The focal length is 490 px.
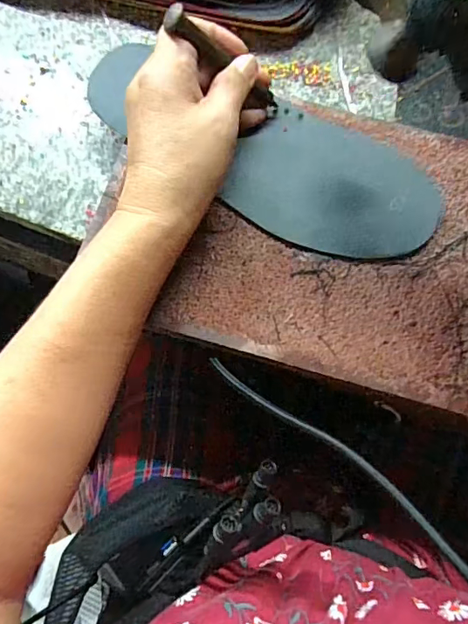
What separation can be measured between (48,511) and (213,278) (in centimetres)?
15.7

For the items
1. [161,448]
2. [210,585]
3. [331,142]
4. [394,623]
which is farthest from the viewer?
[161,448]

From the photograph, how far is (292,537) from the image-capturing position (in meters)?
0.346

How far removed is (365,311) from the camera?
30.2 cm

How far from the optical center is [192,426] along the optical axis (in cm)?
49.5

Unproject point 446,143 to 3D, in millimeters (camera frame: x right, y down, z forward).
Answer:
(144, -113, 332)

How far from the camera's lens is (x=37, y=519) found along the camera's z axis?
0.242m

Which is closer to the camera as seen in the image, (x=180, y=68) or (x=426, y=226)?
(x=180, y=68)

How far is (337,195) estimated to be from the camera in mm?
317

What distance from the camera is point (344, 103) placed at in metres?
0.362

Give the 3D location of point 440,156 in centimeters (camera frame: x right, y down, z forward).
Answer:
(13.8, -10.4, 33.0)

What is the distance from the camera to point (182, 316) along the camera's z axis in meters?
0.300

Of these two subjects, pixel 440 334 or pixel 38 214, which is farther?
pixel 38 214

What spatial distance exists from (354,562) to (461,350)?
0.159m

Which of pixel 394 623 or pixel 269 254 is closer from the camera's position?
pixel 394 623

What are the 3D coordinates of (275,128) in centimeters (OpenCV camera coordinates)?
(2.8, -12.3, 32.8)

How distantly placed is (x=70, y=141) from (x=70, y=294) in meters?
0.156

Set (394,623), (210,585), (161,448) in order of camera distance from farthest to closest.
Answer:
(161,448) → (210,585) → (394,623)

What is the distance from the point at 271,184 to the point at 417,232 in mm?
97

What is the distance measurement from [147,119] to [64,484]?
196 mm

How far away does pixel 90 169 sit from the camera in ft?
1.142

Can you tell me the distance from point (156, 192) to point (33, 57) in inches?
8.03

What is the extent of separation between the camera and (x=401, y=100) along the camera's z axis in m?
0.387
